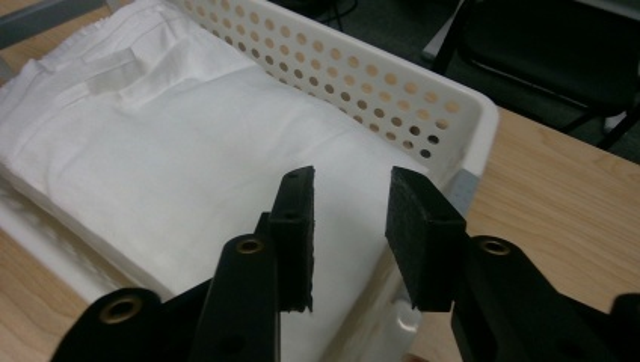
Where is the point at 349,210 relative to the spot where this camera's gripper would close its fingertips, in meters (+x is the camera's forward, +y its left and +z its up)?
(0.058, -0.007, -0.009)

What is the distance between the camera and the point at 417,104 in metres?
0.228

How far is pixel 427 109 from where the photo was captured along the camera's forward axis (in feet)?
0.740

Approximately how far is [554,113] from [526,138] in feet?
3.579

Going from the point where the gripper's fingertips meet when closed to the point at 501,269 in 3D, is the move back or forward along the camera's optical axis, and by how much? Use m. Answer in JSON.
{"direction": "back", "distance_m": 0.050}

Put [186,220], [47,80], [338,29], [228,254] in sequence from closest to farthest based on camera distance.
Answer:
[228,254] → [186,220] → [47,80] → [338,29]

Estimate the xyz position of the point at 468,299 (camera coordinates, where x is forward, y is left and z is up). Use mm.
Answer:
(69, -31, -25)

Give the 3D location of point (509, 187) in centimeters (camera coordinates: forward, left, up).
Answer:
(27.1, -15.7, -0.6)

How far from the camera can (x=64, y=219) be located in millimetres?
174

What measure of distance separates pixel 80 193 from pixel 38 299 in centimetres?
7.6

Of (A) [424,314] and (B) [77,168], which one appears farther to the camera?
(A) [424,314]

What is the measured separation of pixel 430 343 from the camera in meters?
0.197

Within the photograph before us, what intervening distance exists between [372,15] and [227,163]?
1.631m

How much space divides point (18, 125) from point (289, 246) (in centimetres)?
20.4

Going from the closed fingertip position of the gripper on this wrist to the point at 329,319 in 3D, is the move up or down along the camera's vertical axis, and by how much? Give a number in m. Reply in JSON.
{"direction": "down", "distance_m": 0.056}

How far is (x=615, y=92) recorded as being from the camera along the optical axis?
26.69 inches

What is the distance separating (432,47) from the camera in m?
1.382

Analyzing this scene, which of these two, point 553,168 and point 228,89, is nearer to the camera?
point 228,89

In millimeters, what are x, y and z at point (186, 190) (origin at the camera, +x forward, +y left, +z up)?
(174, 70, -5)

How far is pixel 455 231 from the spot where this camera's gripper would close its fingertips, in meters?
0.045

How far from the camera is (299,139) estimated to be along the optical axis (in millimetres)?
191

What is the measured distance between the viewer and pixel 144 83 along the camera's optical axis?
8.14 inches

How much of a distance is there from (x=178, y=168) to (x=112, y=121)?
0.055 meters

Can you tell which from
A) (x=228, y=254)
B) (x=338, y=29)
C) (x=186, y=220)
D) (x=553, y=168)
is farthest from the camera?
(x=338, y=29)

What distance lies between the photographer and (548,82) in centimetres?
69.4

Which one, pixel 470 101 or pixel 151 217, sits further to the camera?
pixel 470 101
